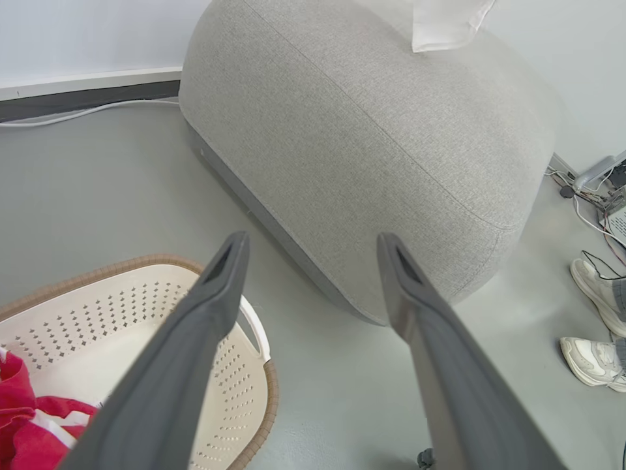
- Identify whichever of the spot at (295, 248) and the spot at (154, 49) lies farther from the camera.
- The spot at (154, 49).
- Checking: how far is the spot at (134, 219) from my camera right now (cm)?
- ~45.8 cm.
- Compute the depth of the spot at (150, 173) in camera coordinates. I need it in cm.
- ~51.5 cm.
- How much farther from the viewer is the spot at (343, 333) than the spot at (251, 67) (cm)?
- ~14.2 cm.
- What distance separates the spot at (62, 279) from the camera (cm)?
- ~37.0 cm.
